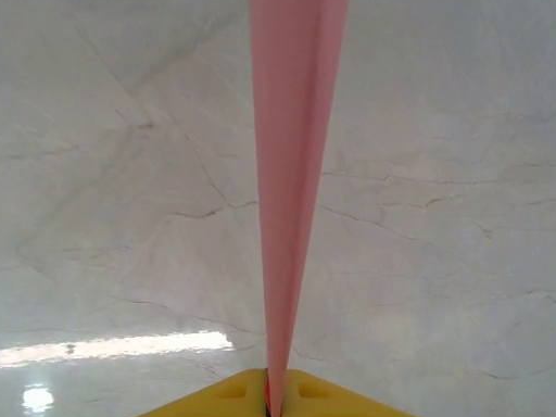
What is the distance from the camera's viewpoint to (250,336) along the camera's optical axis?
0.246m

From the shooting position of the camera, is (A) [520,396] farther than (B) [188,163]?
Yes

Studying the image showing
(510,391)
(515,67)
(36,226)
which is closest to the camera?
(36,226)

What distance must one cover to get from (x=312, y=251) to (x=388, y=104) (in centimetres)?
9.6

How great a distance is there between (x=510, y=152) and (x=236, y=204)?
188 millimetres

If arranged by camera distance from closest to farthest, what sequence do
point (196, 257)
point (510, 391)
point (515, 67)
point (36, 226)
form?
point (36, 226)
point (196, 257)
point (515, 67)
point (510, 391)

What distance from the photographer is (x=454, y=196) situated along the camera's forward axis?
0.908 feet

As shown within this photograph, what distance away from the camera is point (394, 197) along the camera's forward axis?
263 millimetres

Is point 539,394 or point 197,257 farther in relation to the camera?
point 539,394

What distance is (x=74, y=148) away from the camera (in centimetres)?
20.3

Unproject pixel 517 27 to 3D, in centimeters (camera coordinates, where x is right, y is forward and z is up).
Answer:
(14.9, 27.3, 11.2)

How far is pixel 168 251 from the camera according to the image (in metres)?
0.224

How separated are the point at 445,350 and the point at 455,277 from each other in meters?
0.053

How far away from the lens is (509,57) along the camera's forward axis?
10.80 inches

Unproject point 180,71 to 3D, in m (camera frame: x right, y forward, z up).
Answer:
(-0.048, 0.214, 0.068)

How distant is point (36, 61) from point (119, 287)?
4.50 inches

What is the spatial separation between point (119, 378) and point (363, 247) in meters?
0.159

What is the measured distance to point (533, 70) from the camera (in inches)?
11.09

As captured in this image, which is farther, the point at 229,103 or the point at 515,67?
the point at 515,67

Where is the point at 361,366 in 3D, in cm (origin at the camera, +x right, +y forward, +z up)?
(5.4, 27.4, -10.3)

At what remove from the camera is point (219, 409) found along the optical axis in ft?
0.225

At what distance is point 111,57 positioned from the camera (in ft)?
0.665

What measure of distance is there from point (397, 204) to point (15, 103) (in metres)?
0.211
